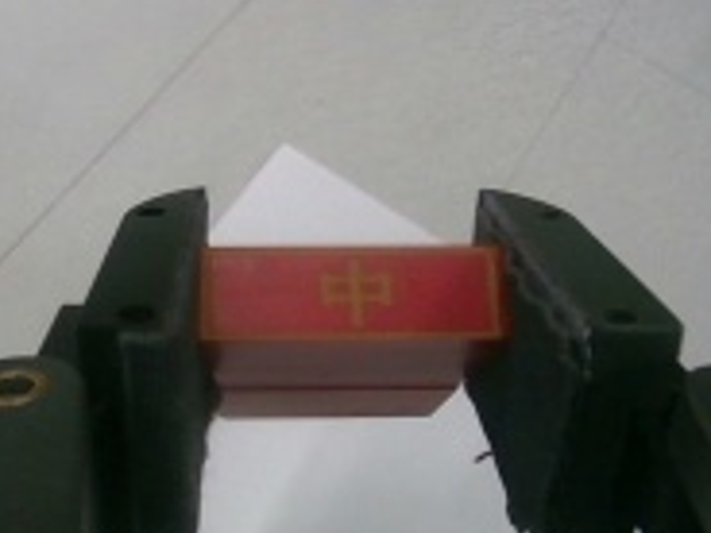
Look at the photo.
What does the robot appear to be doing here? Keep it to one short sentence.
It seems to be gripping or about to grip a small box between its two jaws.
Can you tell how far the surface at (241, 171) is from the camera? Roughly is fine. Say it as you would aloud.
Twenty-two centimetres.
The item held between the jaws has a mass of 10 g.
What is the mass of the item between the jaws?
10 g
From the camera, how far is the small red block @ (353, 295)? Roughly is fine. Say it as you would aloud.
Ten centimetres.
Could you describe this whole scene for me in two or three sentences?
Two dark gripper jaws sit on either side of a red box with gold-coloured edging and a gold character on its top. Beneath it is a white sheet, lying on a pale surface crossed by thin lines.
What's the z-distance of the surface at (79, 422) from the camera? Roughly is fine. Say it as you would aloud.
Seven centimetres.
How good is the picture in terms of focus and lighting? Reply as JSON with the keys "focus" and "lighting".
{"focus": "soft and slightly blurry", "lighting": "dim and fairly even"}
